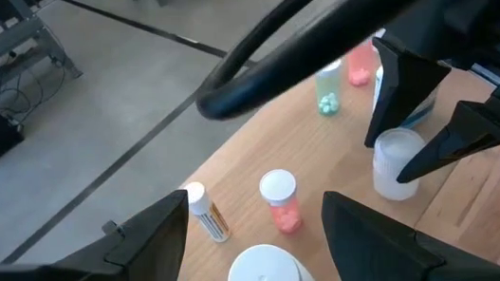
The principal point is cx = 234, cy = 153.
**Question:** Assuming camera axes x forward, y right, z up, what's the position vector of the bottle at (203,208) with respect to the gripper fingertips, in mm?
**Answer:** (120, -32, -23)

